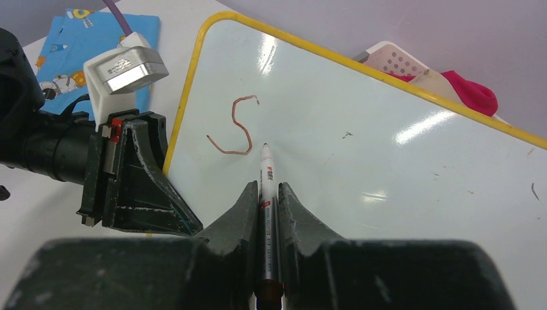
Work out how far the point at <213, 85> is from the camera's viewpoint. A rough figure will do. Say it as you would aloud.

twenty-three centimetres

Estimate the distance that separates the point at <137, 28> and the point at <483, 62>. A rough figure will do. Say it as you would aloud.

sixty-one centimetres

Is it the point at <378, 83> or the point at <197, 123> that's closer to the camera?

the point at <378, 83>

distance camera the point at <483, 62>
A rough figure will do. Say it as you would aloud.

forty-four centimetres

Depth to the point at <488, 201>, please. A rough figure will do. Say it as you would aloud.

nineteen centimetres

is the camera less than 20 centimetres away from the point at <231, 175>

no

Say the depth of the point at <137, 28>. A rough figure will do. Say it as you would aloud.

fifty-three centimetres

